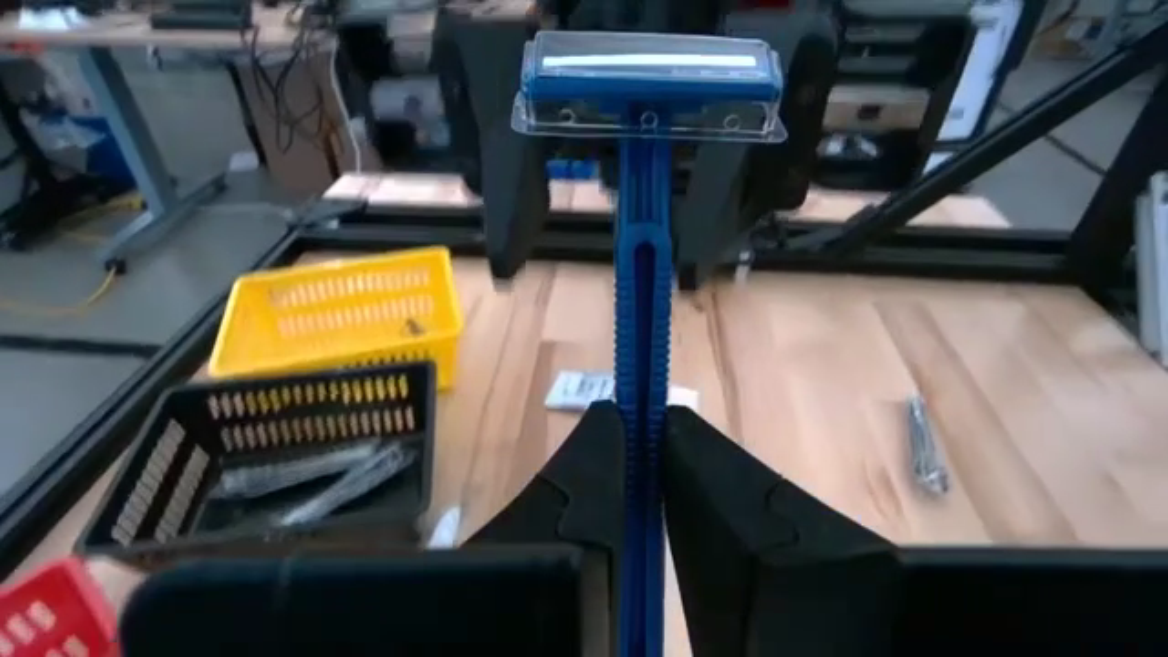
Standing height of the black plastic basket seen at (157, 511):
5 cm
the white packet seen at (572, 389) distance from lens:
41 cm
